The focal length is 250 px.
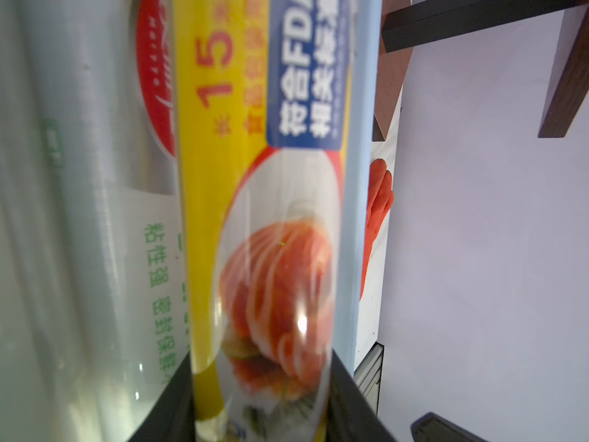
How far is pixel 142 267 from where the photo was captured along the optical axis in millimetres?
78

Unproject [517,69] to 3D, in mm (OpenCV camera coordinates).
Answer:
(278, -179, 345)

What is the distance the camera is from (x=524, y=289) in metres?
0.38

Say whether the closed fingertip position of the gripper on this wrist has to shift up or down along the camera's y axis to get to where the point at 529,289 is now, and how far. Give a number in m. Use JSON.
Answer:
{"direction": "down", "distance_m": 0.038}

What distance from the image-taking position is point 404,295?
1.544 feet

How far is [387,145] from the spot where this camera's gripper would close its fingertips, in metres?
0.35

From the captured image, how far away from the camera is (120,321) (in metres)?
0.07

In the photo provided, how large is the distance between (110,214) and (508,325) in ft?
1.68

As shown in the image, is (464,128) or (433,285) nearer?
(464,128)

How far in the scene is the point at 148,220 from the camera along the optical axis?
0.258 feet

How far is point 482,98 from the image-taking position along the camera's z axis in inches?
14.51

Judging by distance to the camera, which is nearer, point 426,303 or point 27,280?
point 27,280

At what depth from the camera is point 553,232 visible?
359 mm

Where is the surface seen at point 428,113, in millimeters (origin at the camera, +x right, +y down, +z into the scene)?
(200, -154, 401)

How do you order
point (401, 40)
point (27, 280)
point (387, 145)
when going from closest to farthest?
point (27, 280)
point (401, 40)
point (387, 145)

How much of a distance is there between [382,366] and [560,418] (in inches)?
9.34

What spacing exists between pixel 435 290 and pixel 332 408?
0.43m

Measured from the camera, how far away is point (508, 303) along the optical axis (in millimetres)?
395

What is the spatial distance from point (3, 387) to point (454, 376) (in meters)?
0.57

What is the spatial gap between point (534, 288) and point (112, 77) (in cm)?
50.2

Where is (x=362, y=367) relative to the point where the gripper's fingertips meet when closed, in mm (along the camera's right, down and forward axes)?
(127, 193, 362)

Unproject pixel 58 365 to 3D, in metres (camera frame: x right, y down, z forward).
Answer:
(-0.065, 0.037, 0.061)

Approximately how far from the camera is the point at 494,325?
1.341 ft

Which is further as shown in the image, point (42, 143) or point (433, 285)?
point (433, 285)

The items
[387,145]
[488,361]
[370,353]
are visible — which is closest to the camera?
[387,145]

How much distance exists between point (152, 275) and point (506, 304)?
48.2cm

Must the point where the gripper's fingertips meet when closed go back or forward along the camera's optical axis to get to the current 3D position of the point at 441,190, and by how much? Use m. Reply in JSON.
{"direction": "forward", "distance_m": 0.316}
